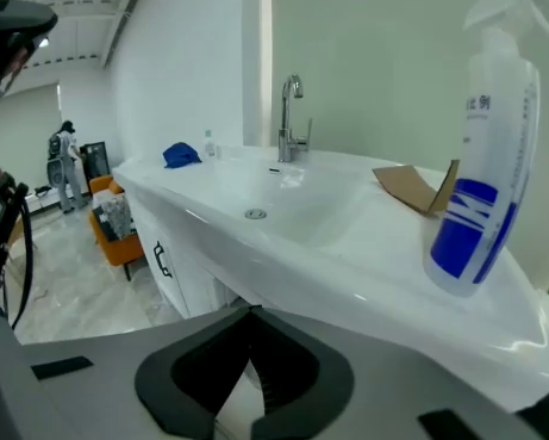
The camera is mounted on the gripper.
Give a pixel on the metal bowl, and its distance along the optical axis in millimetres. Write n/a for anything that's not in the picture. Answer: n/a
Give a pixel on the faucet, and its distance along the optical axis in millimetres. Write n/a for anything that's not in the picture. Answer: column 288, row 119, 529 mm
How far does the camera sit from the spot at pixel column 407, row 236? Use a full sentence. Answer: The spot at pixel column 407, row 236 has a depth from the camera of 194 mm.
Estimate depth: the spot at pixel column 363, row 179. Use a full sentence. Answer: The distance between the camera and the spot at pixel column 363, row 179 comes out to 431 mm.
